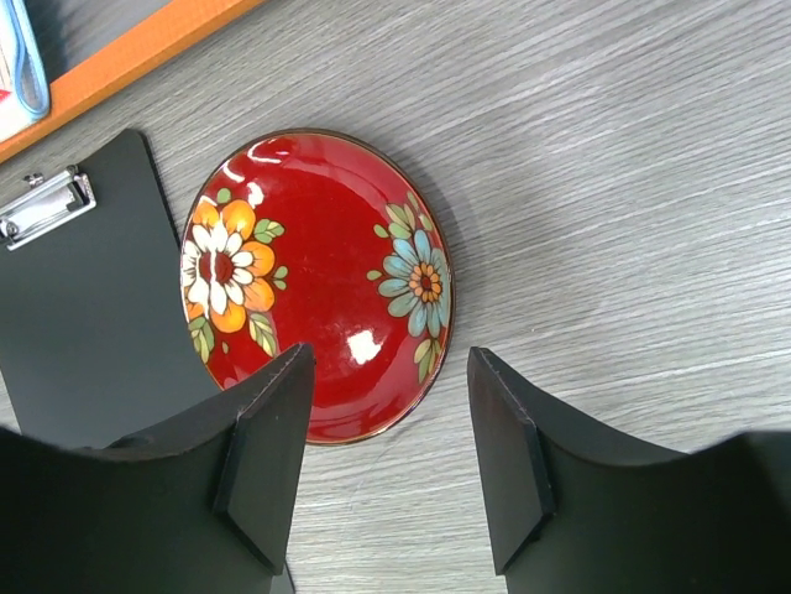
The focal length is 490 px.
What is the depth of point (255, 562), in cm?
9.0
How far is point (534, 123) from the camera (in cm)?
20.6
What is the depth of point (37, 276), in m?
0.34
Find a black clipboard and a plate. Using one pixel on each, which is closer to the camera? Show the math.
Black clipboard: at (100, 364), depth ≈ 32.8 cm
Plate: at (314, 244), depth ≈ 22.8 cm
Comparison: 22.8 < 32.8
Answer: plate
